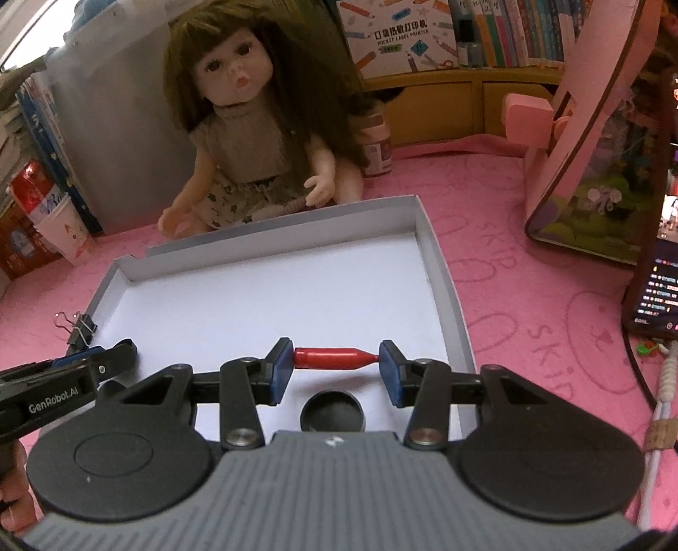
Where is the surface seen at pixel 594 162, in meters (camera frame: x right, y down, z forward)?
(0.167, -0.070, 0.144)

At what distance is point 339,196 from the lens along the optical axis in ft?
0.868

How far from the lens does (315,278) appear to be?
0.235 m

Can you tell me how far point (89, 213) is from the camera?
0.379 meters

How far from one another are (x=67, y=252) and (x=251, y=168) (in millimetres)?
338

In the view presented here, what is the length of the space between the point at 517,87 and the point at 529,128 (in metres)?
0.147

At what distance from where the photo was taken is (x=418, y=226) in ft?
0.756

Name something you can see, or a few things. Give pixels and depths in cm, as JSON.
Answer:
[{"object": "red tube", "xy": [335, 358], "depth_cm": 14.2}]

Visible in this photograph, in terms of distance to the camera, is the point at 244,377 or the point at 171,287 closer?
the point at 244,377

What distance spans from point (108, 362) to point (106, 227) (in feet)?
1.096

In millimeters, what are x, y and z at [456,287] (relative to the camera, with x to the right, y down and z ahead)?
(82, 11, 205)

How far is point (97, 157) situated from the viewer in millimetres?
335

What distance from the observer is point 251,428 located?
0.196 ft

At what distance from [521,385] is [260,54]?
0.906 ft

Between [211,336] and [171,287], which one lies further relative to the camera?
[171,287]

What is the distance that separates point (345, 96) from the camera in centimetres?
25.7

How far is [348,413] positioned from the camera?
152 millimetres

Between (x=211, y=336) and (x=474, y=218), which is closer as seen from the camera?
(x=211, y=336)
